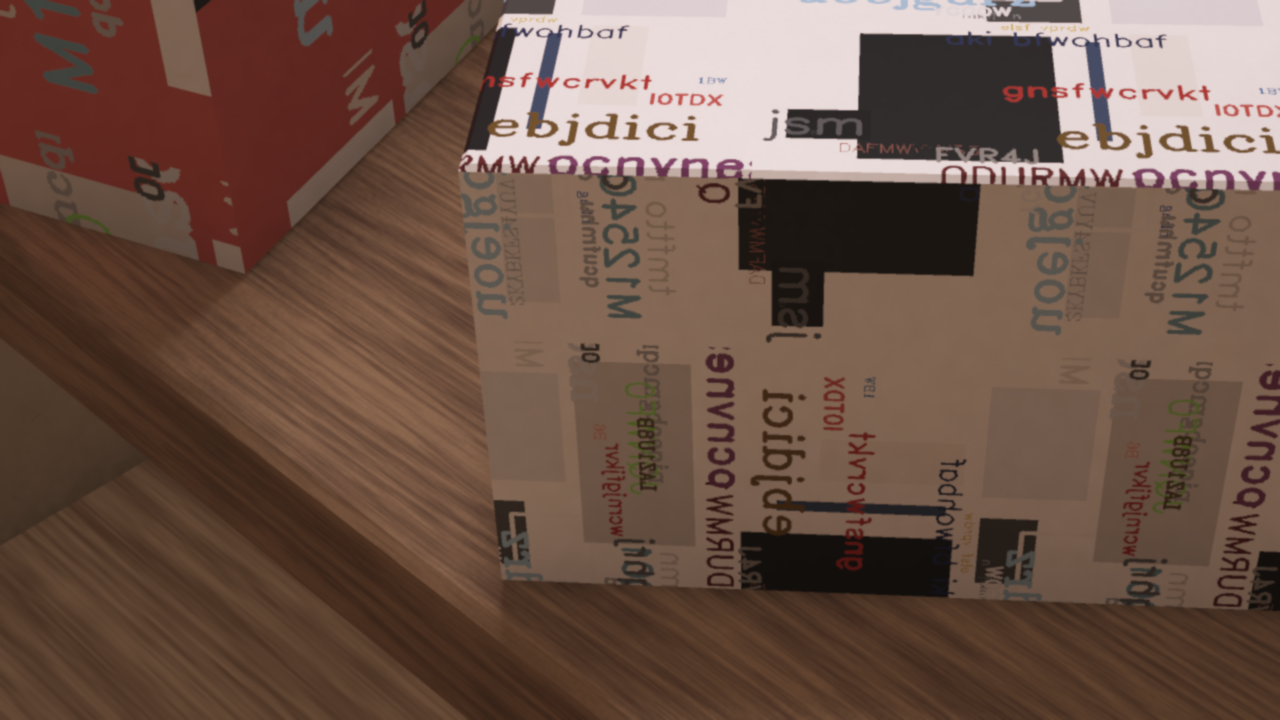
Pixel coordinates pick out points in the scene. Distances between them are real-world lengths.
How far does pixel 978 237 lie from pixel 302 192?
0.16 metres

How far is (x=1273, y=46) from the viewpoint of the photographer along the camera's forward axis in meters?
0.30

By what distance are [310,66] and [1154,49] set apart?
162 millimetres

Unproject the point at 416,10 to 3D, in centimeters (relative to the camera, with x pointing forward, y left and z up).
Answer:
(42.3, 4.3, 6.8)

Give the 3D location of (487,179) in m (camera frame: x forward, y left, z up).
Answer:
(0.283, 0.020, 0.023)

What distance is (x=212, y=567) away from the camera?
126.7 centimetres

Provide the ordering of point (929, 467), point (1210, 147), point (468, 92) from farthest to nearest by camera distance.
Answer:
point (468, 92)
point (929, 467)
point (1210, 147)

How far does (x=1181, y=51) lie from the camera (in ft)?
0.97

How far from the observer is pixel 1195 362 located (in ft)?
0.96

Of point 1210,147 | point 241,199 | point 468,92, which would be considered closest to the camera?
point 1210,147

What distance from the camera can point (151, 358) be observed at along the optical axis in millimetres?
376

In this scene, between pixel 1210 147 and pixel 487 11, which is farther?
pixel 487 11

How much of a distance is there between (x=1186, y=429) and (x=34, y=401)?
1.05 meters

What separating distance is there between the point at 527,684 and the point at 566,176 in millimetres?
84

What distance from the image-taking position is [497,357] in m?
0.30

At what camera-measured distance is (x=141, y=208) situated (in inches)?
15.50

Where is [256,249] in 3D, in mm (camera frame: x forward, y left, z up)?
(393, 69, 20)

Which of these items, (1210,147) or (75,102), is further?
(75,102)

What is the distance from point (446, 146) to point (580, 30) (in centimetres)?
12.0

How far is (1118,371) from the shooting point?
29.3cm

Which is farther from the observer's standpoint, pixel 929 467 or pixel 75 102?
pixel 75 102

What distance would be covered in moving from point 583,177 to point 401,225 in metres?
0.13

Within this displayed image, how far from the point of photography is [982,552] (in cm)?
31.7
